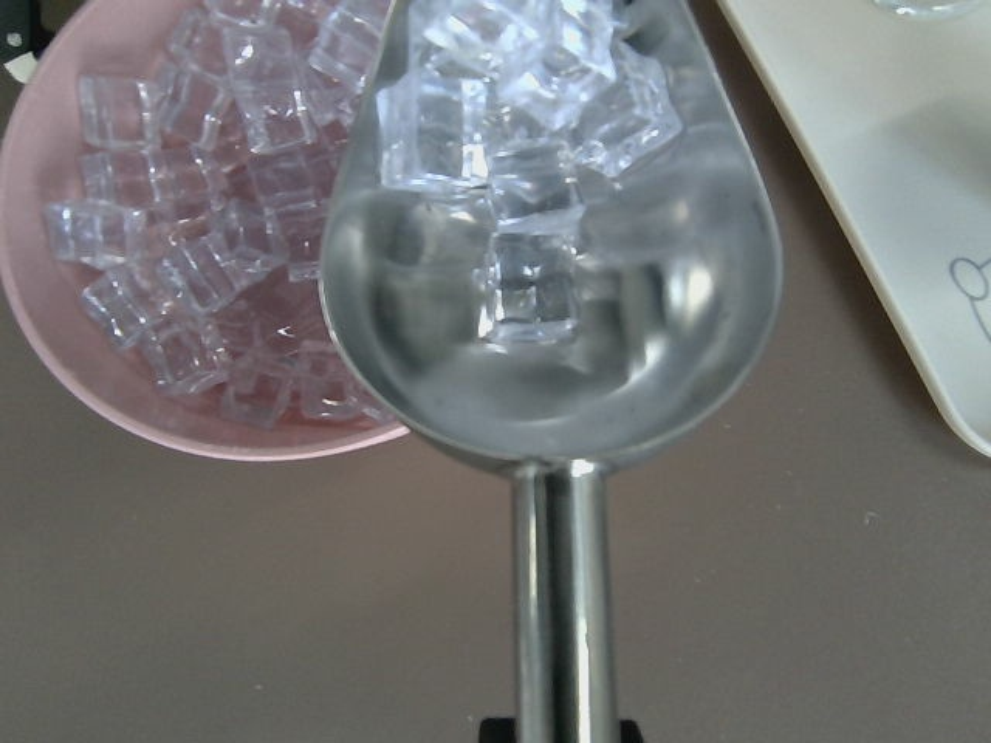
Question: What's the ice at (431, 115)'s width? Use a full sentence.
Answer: The width of the ice at (431, 115) is 25 mm.

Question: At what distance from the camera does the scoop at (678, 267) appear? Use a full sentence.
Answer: The scoop at (678, 267) is at a depth of 177 mm.

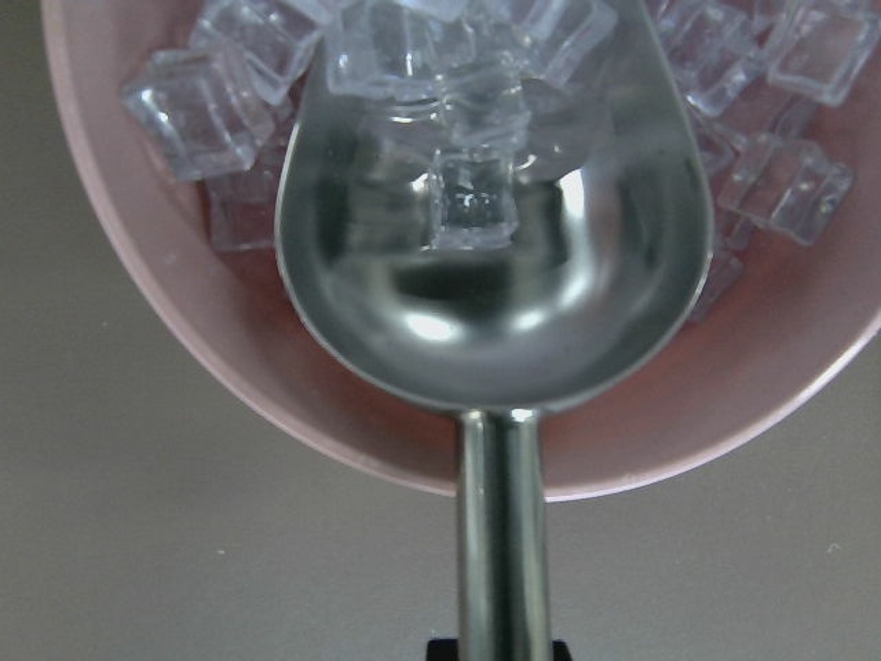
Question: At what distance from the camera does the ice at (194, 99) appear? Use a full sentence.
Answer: The ice at (194, 99) is at a depth of 150 mm.

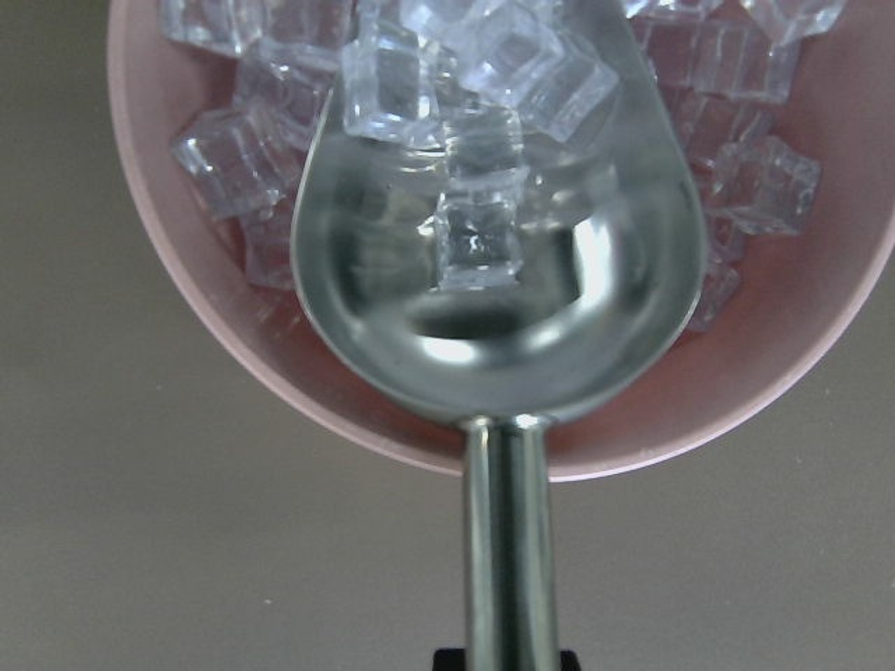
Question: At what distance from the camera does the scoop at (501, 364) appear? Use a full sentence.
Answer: The scoop at (501, 364) is at a depth of 160 mm.

